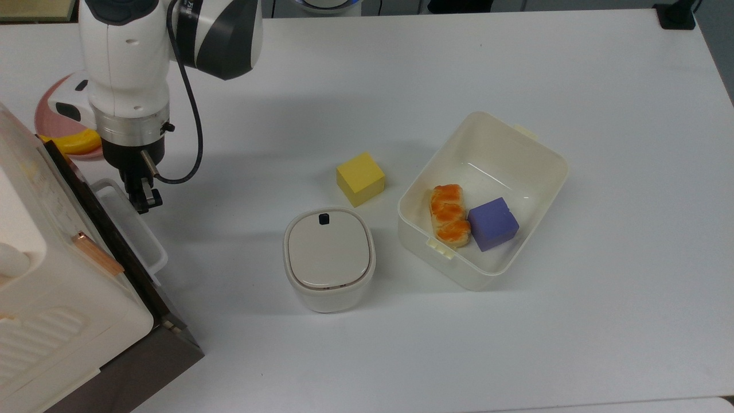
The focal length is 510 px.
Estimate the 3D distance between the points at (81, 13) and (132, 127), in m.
0.13
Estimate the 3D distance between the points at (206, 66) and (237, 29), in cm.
6.2
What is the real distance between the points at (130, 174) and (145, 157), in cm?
5.7
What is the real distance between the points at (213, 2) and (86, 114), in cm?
19.2
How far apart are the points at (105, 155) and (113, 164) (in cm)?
1.6
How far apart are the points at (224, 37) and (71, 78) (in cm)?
19.7
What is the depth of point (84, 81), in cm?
60.3
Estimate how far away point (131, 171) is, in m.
0.65
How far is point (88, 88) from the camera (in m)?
0.56
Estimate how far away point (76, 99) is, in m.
0.58
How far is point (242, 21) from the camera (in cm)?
57.8
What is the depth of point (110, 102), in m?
0.55
